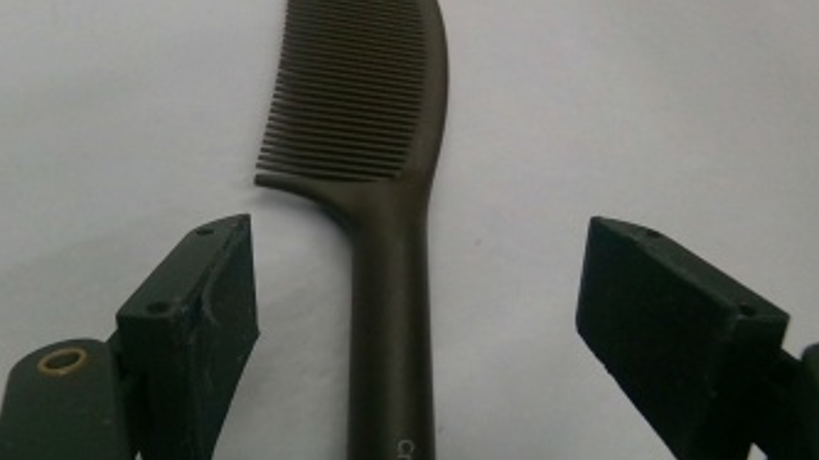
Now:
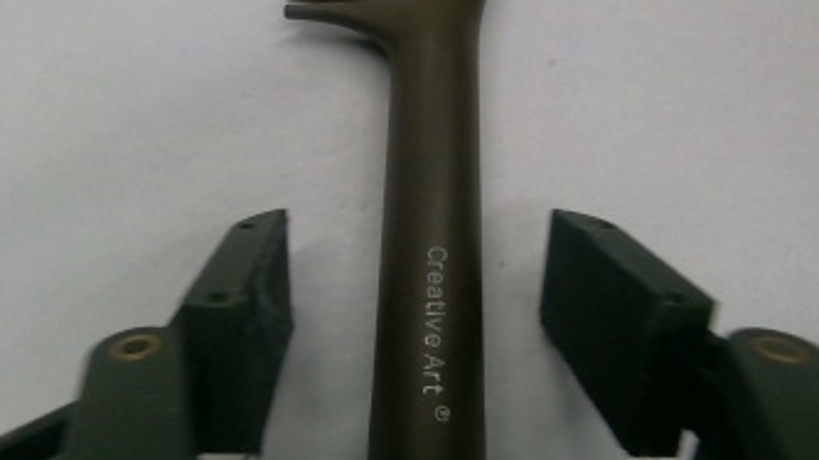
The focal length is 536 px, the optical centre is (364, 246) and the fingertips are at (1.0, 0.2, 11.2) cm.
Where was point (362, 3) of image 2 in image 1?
[328, 181]
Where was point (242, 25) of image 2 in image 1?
[208, 182]
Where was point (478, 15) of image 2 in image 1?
[427, 200]
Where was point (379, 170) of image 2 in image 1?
[341, 338]
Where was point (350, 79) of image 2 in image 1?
[313, 244]
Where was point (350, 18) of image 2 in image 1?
[315, 194]
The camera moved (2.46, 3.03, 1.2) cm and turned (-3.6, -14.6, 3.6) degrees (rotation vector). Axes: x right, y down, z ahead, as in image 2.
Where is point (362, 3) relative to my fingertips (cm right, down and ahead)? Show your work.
Same point in image 1: (328, 181)
Lens distortion: small
Without the rotation = (328, 181) rotated by (3.6, 14.6, -3.6) degrees = (461, 143)
Shift in y = 143 - 3 = 140 px
Pixels from centre = 143 - 246 = -103 px
Depth = (focal length · move down - pixels from centre · move ahead) / shift = (536 · 3.03 - (-103) · 1.2) / 140 = (1624.08 - (-123.6)) / 140 = 1747.68 / 140 = 12.5 cm
Right of the camera = (x - centre x) · depth / focal length = (362 - 364) · 12.5 / 536 = 0.0 cm
Down from the camera = (y - centre y) · depth / focal length = (3 - 246) · 12.5 / 536 = -5.7 cm
From the fingertips = (right, down, depth) - fingertips = (0.0, -5.7, 12.5) - (1.0, 0.2, 11.2) = (-1.0, -5.9, 1.3) cm
Between the fingers? no
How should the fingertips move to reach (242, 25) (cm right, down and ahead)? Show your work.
Same point in image 1: (208, 182)
Lens distortion: small
Without the rotation = (208, 182) rotated by (3.6, 14.6, -3.6) degrees = (343, 156)
Shift in y = 156 - 25 = 131 px
Pixels from centre = 156 - 246 = -90 px
Depth = (focal length · move down - pixels from centre · move ahead) / shift = (536 · 3.03 - (-90) · 1.2) / 131 = (1624.08 - (-108)) / 131 = 1732.08 / 131 = 13.2 cm
Right of the camera = (x - centre x) · depth / focal length = (242 - 364) · 13.2 / 536 = -3.0 cm
Down from the camera = (y - centre y) · depth / focal length = (25 - 246) · 13.2 / 536 = -5.4 cm
From the fingertips = (right, down, depth) - fingertips = (-3.0, -5.4, 13.2) - (1.0, 0.2, 11.2) = (-4.0, -5.6, 2.0) cm
Between the fingers? no
